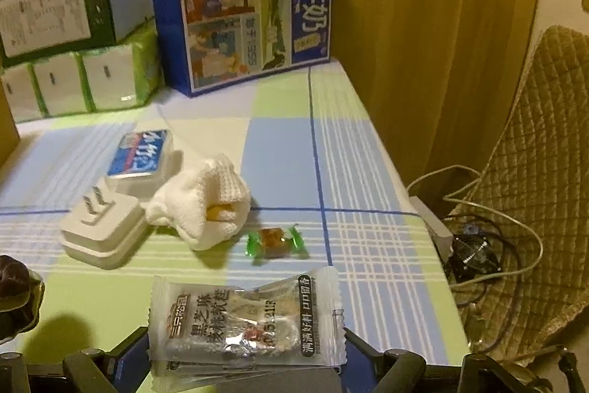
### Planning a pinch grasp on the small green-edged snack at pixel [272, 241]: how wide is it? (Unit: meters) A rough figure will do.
I'd put it at 0.02 m.

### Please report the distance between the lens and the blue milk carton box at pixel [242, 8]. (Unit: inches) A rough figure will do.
The depth is 17 in.

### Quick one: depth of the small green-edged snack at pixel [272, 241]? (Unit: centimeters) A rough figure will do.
It's roughly 27 cm from the lens.

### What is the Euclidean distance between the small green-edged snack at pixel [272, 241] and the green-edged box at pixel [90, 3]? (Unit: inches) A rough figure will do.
Around 15 in, point to point.

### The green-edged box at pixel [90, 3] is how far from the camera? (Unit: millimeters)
It's 365 mm away.

